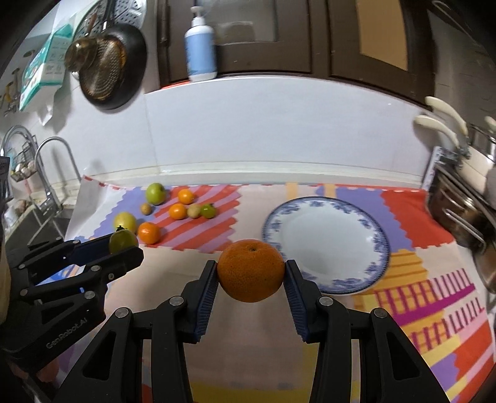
Q1. I'm about to grab the orange at pixel x=250, y=266. How wide is it? A rough figure will do.
A1. 0.04 m

Q2. How far off is the big yellow-green fruit at pixel x=124, y=220 from whoever took this picture? A rough figure will do.
A2. 0.29 m

Q3. Distance from camera: which is greater, the blue-and-white plate or the orange at pixel x=250, y=266?
A3. The blue-and-white plate

